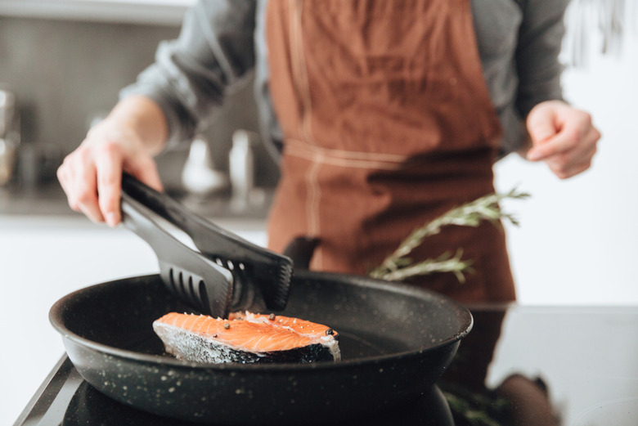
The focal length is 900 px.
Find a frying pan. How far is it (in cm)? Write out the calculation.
Position in the image: (265, 394)
Opposite edges: (69, 355), (458, 345)
Span in pixels = sqrt((458 - 69)^2 + (355 - 345)^2) = 389 px
True span: about 22.6 cm
Depth = focal length * true span / span in pixels = 900 * 22.6 / 389 = 52.3 cm
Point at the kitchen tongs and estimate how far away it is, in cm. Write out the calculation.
Position in the image: (214, 258)
Opposite edges: (123, 201), (283, 307)
Span in pixels = sqrt((283 - 123)^2 + (307 - 201)^2) = 192 px
True span: about 13.8 cm
Depth = focal length * true span / span in pixels = 900 * 13.8 / 192 = 64.7 cm
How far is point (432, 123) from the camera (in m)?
0.911
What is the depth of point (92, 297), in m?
0.643
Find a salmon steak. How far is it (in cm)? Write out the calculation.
Position in the image: (246, 338)
Opposite edges: (155, 331), (338, 343)
Span in pixels = sqrt((338 - 155)^2 + (343 - 331)^2) = 183 px
True span: about 12.1 cm
Depth = focal length * true span / span in pixels = 900 * 12.1 / 183 = 59.5 cm
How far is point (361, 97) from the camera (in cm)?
92.2
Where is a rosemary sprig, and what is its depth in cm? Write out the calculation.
Position in the image: (432, 228)
Opposite edges: (373, 277), (523, 192)
Span in pixels = sqrt((523 - 373)^2 + (277 - 192)^2) = 172 px
True span: about 15.5 cm
Depth = focal length * true span / span in pixels = 900 * 15.5 / 172 = 81.1 cm
